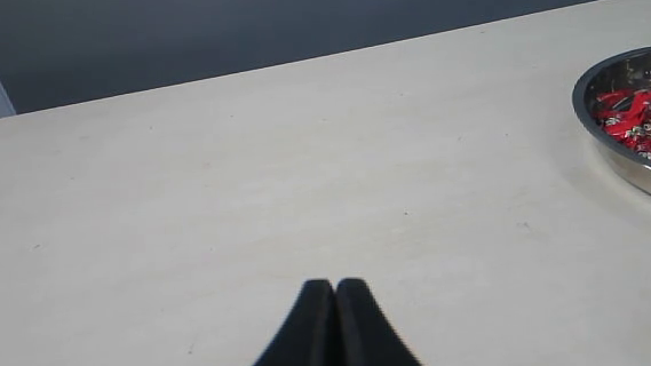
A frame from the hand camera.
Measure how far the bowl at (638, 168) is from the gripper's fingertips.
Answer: 35.0 centimetres
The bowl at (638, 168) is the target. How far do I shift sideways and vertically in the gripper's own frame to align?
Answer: right: 21.4 centimetres and down: 6.4 centimetres
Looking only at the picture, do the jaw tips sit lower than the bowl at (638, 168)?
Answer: yes
